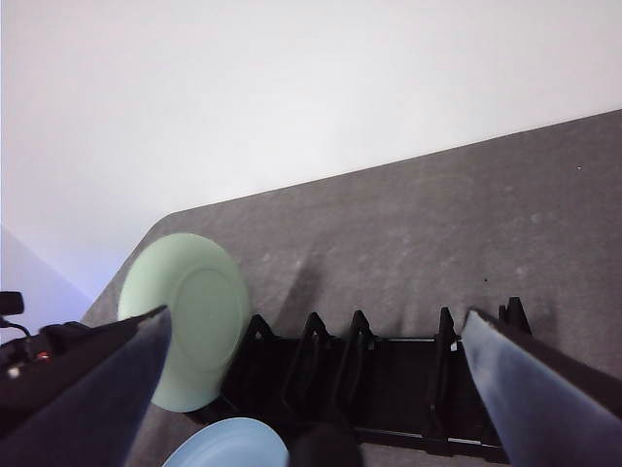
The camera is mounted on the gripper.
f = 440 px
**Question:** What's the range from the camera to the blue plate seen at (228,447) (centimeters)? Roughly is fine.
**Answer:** Approximately 50 centimeters.

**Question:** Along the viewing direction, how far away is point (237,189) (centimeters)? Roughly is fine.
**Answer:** Approximately 97 centimeters.

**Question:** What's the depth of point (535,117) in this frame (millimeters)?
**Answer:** Approximately 670 millimeters.

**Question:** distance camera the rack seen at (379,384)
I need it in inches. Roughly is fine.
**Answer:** Approximately 19 inches.

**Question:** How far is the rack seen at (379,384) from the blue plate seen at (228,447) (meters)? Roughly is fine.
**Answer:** Approximately 0.19 meters.

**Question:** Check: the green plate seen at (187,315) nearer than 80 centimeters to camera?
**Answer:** Yes.

